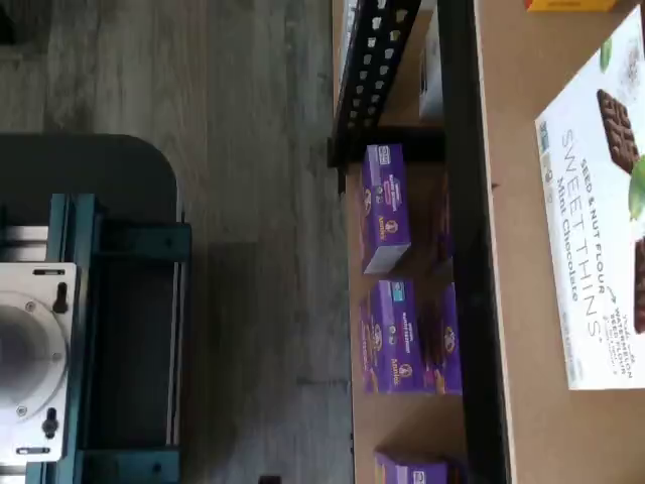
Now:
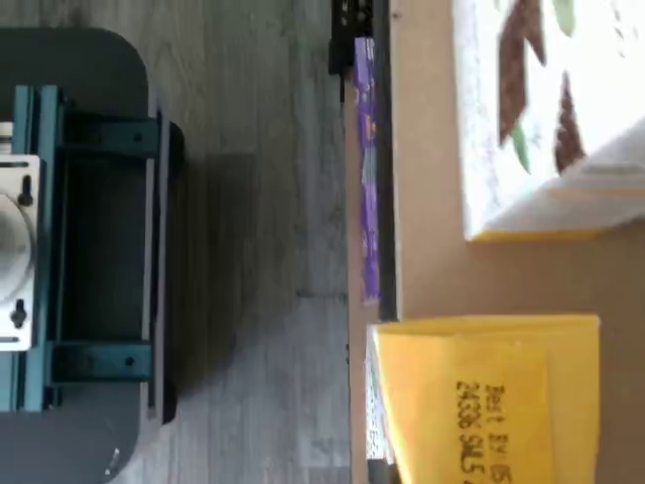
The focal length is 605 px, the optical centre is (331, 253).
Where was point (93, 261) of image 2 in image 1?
[118, 363]
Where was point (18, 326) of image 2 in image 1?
[50, 436]
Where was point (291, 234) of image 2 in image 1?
[292, 322]
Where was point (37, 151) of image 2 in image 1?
[73, 258]
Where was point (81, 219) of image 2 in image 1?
[106, 321]
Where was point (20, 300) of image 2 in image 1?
[52, 409]
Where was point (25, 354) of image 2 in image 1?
[55, 464]
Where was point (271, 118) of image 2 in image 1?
[272, 209]
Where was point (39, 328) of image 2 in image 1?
[70, 436]
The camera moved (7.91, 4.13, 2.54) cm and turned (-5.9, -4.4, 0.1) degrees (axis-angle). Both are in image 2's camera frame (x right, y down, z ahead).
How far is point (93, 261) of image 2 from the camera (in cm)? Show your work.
In image 1: (118, 363)
Lens distortion: small
Without the rotation = (118, 363) rotated by (5.9, 4.4, -0.1) degrees = (171, 298)
Disparity in x = 171 − 93 = 78 px
Pixels from centre = 171 − 331 = -160 px
Depth = (focal length × move right − pixels from centre × move ahead) / disparity = (605 × 7.91 − (-160) × 2.54) / 78 = (4785.55 − (-406.4)) / 78 = 5191.95 / 78 = 66.6 cm
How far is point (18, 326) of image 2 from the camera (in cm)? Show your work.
In image 1: (50, 436)
Lens distortion: small
Without the rotation = (50, 436) rotated by (5.9, 4.4, -0.1) degrees = (111, 366)
Disparity in x = 111 − 18 = 93 px
Pixels from centre = 111 − 331 = -220 px
Depth = (focal length × move right − pixels from centre × move ahead) / disparity = (605 × 7.91 − (-220) × 2.54) / 93 = (4785.55 − (-558.8)) / 93 = 5344.35 / 93 = 57.5 cm
